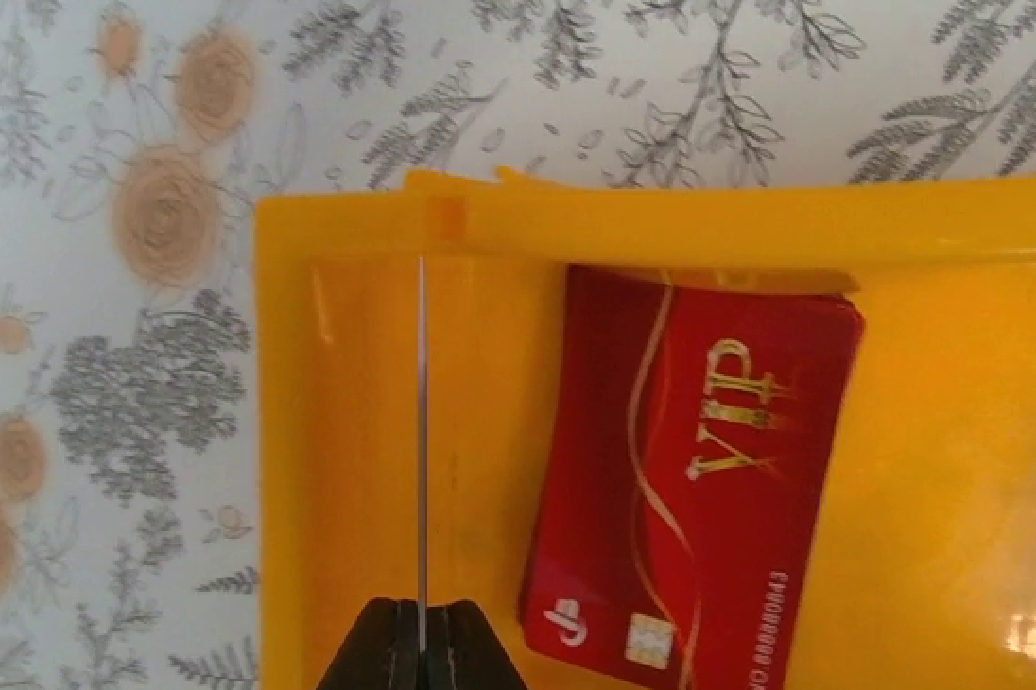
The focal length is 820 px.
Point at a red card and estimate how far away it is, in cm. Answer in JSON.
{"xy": [704, 371], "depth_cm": 16.4}
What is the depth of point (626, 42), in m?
0.183
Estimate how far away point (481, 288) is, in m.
0.191
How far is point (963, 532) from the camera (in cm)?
16.2
